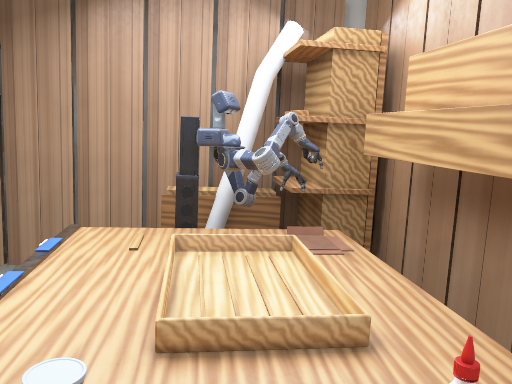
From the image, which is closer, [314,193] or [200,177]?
[314,193]

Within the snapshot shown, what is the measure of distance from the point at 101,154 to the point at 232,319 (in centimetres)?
222.6

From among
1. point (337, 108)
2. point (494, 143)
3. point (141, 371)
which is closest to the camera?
point (141, 371)

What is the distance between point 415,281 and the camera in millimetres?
2230

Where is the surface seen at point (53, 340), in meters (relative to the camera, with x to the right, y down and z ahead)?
(-0.465, 0.341, 0.995)

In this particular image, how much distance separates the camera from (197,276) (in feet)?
4.694

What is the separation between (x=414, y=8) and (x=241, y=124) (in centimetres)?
116.3

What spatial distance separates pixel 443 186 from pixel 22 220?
258.7 cm

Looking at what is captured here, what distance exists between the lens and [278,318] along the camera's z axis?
3.235 feet

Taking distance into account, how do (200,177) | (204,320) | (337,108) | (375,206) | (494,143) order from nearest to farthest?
(204,320)
(494,143)
(337,108)
(375,206)
(200,177)

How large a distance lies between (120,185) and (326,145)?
1.426 meters

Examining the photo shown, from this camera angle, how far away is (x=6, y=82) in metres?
2.747

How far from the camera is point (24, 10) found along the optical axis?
2701mm

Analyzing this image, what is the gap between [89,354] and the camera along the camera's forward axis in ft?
3.091

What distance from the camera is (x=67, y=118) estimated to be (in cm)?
283.1

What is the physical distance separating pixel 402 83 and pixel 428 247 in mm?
929

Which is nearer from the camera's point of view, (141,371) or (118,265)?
(141,371)

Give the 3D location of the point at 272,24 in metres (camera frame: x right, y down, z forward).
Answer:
(0.112, -1.133, 2.929)

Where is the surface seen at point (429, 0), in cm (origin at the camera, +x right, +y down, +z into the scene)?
(87.4, -96.5, 218.2)

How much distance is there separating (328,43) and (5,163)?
2.167 m

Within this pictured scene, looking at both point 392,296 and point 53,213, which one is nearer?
point 392,296

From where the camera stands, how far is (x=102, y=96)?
2.842 m

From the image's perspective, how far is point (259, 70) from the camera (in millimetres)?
2734
